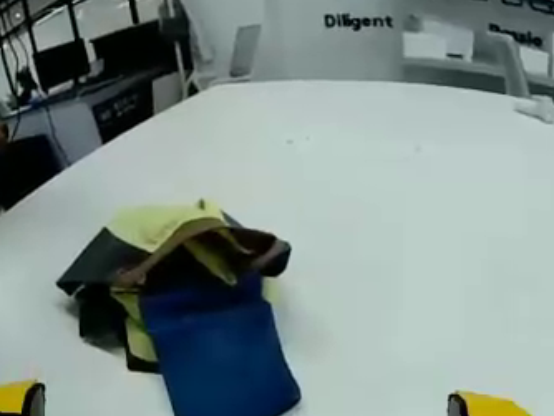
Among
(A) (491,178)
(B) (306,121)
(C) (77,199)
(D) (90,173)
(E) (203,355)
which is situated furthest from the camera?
(B) (306,121)

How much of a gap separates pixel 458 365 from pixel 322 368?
106 millimetres

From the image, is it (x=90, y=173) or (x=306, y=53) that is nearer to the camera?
(x=90, y=173)

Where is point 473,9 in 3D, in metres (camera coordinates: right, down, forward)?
(1.484, -1.479, 1.983)

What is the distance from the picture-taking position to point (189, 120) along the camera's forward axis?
0.852 metres

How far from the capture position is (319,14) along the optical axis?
7.900 feet

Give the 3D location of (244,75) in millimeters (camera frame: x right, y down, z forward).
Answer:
(-196, -873, 2174)

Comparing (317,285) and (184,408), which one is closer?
(184,408)

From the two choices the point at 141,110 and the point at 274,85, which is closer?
the point at 274,85

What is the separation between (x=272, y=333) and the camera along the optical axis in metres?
0.261

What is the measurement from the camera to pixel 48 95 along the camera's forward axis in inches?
87.46

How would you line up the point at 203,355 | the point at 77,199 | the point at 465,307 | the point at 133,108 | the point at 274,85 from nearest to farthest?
the point at 203,355
the point at 465,307
the point at 77,199
the point at 274,85
the point at 133,108

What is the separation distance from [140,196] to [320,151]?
11.89 inches

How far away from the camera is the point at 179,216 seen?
281mm

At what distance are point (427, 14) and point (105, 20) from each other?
3353mm

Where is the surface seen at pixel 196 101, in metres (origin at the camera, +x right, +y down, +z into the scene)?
(-0.244, -0.335, 1.038)

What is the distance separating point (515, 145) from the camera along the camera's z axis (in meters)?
0.566

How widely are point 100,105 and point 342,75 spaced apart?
1.800 metres

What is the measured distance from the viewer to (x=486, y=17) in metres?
1.975

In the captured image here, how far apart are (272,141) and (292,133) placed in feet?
0.170

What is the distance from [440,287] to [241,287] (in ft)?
0.594

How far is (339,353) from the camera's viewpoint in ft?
0.810

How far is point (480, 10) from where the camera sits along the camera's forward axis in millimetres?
1969
